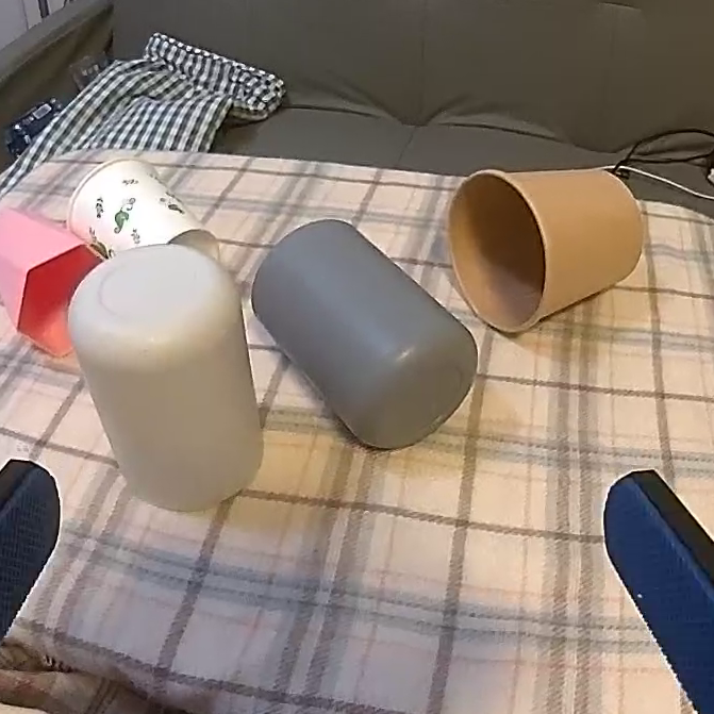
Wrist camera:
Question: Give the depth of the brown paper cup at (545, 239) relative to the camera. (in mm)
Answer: The depth is 310 mm.

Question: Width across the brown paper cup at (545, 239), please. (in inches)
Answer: 3 in

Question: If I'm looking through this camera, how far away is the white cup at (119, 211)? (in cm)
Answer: Somewhere near 37 cm.

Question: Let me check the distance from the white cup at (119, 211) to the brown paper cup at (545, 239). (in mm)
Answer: Straight line: 236 mm.

